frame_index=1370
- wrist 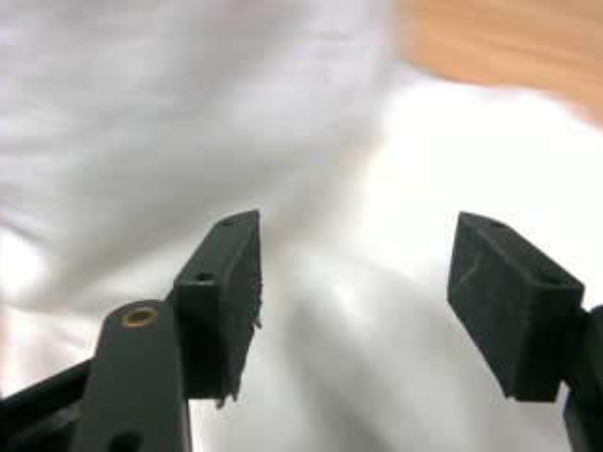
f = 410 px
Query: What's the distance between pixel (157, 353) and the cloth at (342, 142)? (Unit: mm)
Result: About 193 mm
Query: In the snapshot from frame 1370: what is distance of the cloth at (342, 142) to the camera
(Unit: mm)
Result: About 237 mm
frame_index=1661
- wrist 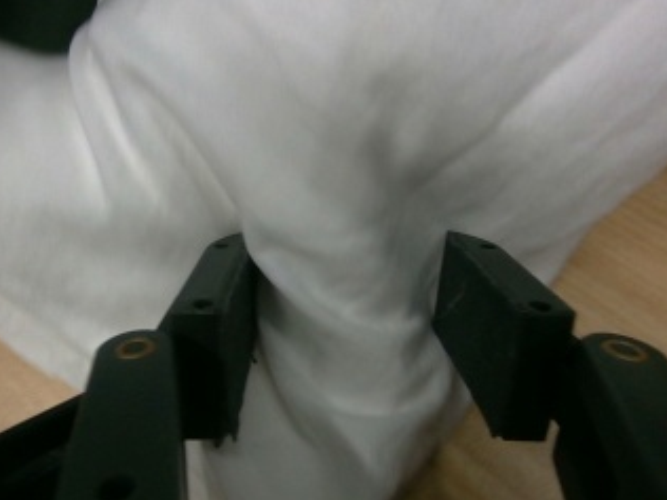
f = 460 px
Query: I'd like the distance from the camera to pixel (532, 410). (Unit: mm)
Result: About 74 mm
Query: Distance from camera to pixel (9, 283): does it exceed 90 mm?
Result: Yep
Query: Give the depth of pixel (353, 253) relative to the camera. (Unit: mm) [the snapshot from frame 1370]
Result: About 185 mm
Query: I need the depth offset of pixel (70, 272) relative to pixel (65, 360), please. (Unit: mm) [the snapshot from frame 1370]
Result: About 27 mm
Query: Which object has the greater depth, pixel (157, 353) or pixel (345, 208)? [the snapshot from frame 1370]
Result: Pixel (345, 208)
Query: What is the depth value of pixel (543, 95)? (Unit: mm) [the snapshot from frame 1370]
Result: About 251 mm
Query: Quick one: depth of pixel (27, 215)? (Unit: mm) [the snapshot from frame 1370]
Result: About 220 mm
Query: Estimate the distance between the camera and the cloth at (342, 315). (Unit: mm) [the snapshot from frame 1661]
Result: About 100 mm
